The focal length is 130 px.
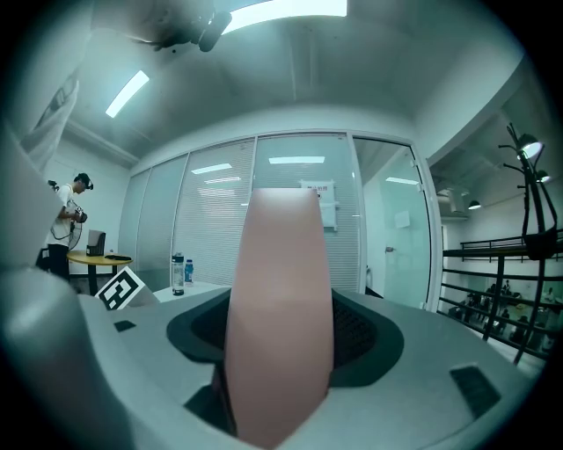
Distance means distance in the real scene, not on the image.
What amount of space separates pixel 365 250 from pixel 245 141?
1.837 metres

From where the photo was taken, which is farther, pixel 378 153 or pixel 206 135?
pixel 206 135

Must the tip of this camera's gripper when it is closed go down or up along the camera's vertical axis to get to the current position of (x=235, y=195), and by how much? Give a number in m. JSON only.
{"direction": "up", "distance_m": 0.367}

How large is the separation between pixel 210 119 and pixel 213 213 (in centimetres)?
165.9

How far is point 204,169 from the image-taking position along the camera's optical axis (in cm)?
155.3

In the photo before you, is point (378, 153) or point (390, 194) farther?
point (390, 194)

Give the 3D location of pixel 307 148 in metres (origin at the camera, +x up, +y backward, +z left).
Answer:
(0.858, -1.360, -0.308)

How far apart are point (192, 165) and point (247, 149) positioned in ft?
2.864

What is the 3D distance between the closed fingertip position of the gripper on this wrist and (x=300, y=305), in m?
0.035

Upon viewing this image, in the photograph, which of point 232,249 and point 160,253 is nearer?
point 232,249

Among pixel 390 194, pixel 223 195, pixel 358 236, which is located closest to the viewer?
pixel 358 236

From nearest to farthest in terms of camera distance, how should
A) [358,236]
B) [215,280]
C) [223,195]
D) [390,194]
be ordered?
[358,236]
[215,280]
[223,195]
[390,194]

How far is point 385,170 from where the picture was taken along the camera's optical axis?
4.950 feet

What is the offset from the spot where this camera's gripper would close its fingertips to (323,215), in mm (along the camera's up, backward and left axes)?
(131, -1107, -414)

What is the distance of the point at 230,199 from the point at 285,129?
3.584 ft

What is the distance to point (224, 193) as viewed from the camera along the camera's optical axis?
142.7 cm

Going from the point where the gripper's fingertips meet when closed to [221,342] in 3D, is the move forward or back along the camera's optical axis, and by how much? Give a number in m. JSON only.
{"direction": "back", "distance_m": 0.044}

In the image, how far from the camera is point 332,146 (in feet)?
4.327

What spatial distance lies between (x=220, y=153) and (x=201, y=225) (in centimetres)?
97.4

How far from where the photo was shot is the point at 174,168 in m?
1.680

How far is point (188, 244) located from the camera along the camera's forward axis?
4.603 ft

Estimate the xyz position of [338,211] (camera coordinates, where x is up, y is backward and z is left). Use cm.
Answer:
(12.2, -121.2, -55.9)

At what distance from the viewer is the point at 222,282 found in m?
1.262

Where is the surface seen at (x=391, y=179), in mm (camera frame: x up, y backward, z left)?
(645, -1537, -1624)

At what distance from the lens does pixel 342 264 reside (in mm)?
1140

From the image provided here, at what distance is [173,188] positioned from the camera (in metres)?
1.603

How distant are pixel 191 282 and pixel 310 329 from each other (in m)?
1.053
